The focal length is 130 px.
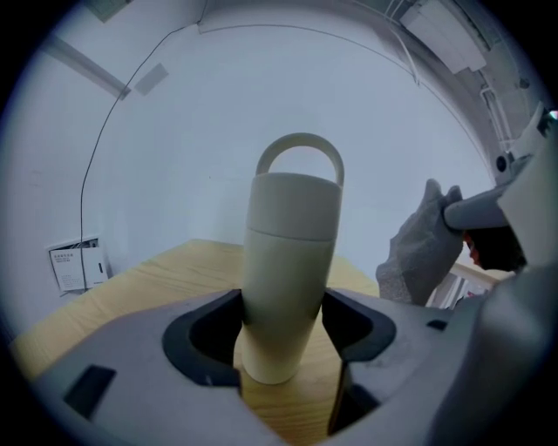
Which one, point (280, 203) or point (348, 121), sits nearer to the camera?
point (280, 203)

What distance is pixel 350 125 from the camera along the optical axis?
436 mm

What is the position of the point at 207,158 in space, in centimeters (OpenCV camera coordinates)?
(-27.5, -25.0, 43.6)

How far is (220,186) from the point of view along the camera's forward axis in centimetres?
45.3

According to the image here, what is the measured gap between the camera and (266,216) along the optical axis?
74 mm

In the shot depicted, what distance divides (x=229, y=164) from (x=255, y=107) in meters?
0.258

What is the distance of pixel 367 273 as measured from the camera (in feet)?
1.700

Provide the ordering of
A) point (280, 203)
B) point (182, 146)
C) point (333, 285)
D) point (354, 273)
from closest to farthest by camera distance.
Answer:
point (280, 203), point (333, 285), point (354, 273), point (182, 146)

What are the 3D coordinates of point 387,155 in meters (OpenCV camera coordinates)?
(0.485, -0.306, 0.454)

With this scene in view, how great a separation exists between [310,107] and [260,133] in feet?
0.788

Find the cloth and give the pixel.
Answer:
(419, 253)

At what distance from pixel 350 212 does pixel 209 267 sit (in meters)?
0.514

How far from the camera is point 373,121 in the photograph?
1.421 feet

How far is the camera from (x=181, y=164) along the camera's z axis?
43.2 cm

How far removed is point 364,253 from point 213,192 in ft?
2.191

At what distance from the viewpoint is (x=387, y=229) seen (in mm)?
495

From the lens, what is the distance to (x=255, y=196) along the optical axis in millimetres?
79

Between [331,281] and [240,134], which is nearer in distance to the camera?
[331,281]
